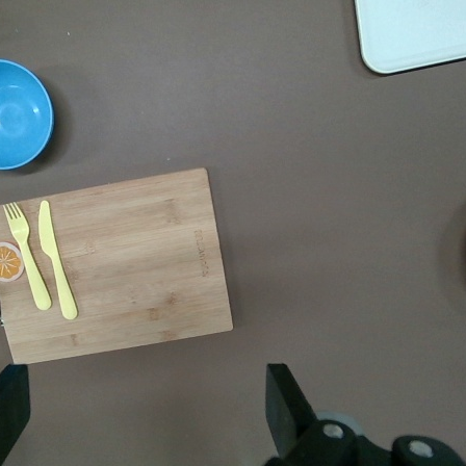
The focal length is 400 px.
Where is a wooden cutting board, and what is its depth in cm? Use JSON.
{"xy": [139, 241], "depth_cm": 57.0}
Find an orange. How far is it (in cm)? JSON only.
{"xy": [2, 258], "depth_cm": 56.9}
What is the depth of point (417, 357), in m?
0.601
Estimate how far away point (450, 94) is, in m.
0.545
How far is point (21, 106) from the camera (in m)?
0.543
